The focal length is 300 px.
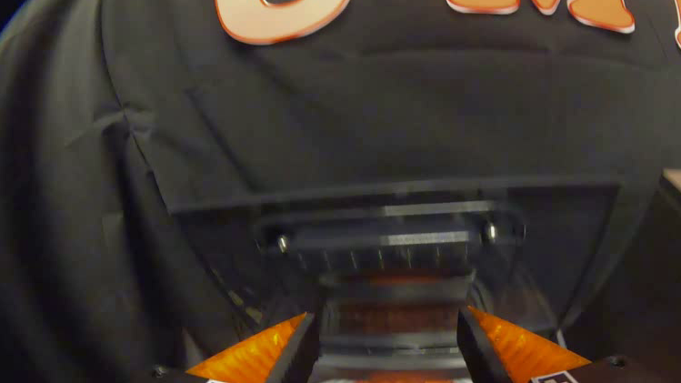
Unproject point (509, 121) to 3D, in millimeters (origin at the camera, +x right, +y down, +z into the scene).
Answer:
(305, -152, 470)

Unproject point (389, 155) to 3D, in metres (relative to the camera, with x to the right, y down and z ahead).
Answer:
(0.096, -0.084, 0.584)

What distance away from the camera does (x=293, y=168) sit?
2.208 ft

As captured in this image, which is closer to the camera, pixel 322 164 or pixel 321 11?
pixel 321 11

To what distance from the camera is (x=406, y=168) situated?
592mm

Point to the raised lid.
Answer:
(386, 243)

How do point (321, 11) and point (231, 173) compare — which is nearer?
point (321, 11)

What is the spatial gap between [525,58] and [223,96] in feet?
2.02

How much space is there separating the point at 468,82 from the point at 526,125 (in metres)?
0.15

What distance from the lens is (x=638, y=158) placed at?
404mm

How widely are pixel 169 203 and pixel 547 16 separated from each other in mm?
952

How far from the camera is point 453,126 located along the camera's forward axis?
51.0cm

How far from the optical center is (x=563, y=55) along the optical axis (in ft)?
1.19

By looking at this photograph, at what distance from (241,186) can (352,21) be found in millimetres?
519

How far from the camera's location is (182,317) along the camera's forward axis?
0.78 metres

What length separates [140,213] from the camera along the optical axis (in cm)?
65.1

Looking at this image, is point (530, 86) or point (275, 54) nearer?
point (530, 86)

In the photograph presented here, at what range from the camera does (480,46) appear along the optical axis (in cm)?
40.6
